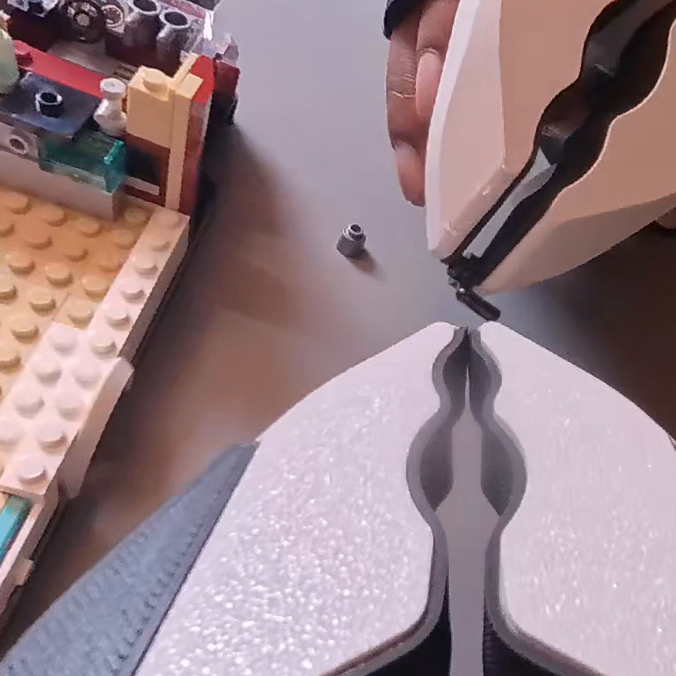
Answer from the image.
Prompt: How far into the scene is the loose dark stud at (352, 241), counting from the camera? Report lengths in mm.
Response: About 225 millimetres.

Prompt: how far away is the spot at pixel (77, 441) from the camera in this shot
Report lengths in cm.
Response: About 15.3 centimetres.

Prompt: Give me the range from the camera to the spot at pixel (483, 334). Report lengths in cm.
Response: About 11.8 centimetres.

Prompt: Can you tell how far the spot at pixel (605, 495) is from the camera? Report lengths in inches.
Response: About 3.2 inches.

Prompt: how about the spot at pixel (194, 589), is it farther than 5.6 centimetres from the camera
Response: Yes.

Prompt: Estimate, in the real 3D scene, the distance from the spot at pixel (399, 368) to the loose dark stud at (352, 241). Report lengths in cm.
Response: About 12.0 centimetres.

